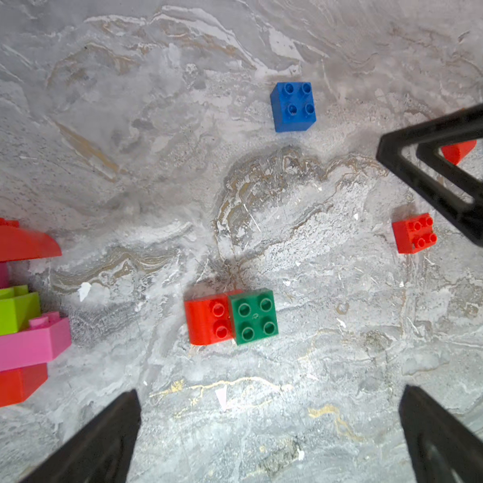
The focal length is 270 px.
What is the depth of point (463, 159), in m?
0.31
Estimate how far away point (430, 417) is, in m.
0.08
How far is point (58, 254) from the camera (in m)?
0.19
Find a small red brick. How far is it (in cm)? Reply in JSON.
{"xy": [415, 232], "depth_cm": 26.7}
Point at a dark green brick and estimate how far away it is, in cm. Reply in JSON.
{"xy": [254, 315], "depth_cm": 19.6}
